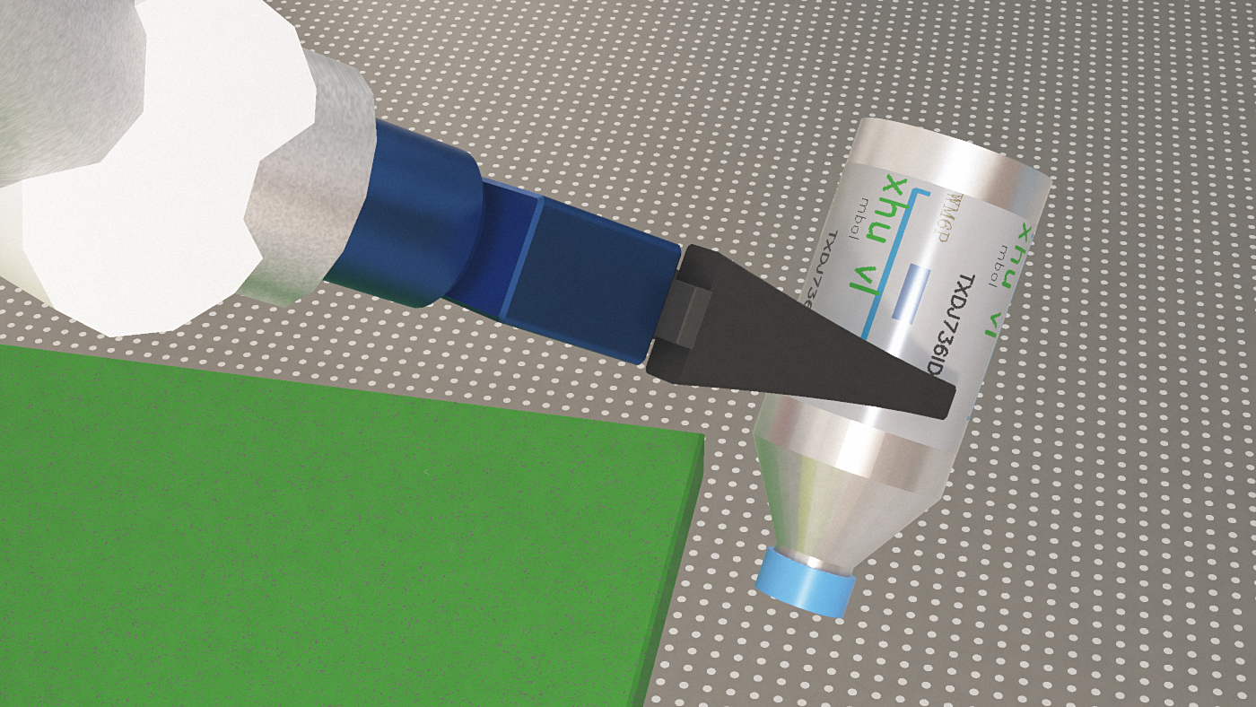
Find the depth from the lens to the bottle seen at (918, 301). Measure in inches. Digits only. 23.5
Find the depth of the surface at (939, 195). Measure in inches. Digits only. 23.4
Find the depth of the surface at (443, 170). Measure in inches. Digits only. 20.1
